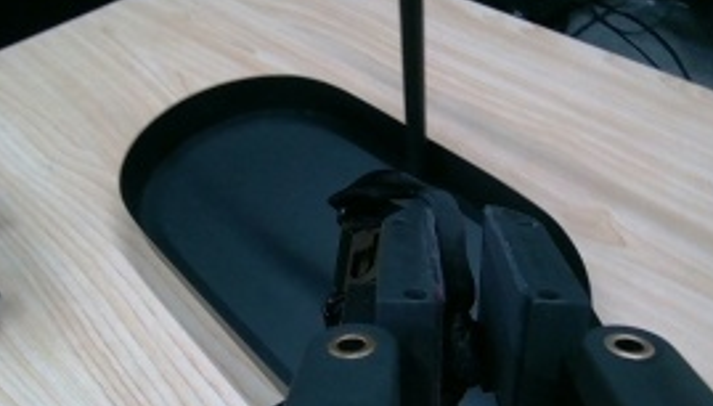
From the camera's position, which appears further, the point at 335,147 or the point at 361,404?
the point at 335,147

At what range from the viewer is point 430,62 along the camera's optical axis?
1.484ft

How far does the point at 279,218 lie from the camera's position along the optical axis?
34.7 centimetres

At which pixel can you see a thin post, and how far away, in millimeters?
(414, 38), 273 millimeters

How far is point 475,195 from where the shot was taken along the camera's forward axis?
1.063 feet

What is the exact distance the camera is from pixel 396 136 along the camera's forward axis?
1.181 ft

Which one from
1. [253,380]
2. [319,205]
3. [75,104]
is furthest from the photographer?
[75,104]

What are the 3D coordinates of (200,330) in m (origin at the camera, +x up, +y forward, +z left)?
(-0.065, 0.298, 0.079)

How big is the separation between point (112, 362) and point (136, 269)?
0.059 m

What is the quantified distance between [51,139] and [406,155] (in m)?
0.257

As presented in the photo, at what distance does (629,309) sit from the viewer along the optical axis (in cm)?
27.8

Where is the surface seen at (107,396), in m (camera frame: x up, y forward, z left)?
(-0.092, 0.278, 0.117)

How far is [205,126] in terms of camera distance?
0.412 metres

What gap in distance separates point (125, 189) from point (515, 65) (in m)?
0.289

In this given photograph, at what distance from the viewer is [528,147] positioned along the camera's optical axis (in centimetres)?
37.3

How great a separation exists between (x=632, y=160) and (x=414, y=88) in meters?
0.160

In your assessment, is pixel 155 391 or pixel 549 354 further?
pixel 155 391

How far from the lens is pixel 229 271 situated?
0.321m
